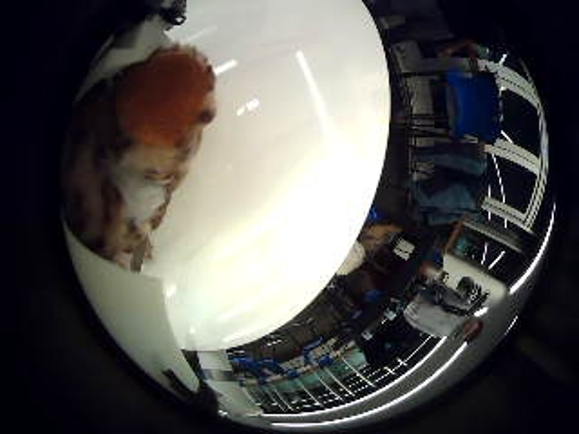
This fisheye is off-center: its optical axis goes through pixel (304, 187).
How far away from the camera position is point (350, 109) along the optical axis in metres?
0.129

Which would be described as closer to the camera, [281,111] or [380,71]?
[281,111]

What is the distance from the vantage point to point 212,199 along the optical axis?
0.090 m

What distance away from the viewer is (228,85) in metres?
0.075

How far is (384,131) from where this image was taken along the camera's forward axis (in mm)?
165

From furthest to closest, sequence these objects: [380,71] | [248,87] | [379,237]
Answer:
[379,237]
[380,71]
[248,87]

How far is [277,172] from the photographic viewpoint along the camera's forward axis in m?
0.111

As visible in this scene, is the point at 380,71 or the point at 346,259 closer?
the point at 380,71

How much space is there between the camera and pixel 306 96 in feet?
0.343

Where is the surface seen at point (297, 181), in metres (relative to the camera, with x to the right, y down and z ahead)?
(-0.008, -0.002, 0.122)

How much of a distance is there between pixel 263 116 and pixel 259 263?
0.139 meters

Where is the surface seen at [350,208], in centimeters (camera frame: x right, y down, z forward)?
(5.5, 3.2, 16.7)

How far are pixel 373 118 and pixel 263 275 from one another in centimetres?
23.0

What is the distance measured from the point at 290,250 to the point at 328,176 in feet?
0.297

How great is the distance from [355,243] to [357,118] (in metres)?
1.104

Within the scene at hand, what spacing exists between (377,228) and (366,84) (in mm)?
981

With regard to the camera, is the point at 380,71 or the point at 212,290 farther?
the point at 380,71

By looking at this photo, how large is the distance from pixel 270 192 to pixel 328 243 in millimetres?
106

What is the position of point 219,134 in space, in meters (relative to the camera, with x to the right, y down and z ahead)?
(-0.062, -0.035, 0.082)

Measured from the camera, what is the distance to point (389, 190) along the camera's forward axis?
1.656 meters

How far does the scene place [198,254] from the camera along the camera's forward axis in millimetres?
92

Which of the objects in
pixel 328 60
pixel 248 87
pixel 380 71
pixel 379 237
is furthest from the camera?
pixel 379 237

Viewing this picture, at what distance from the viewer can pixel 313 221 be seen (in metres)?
0.144
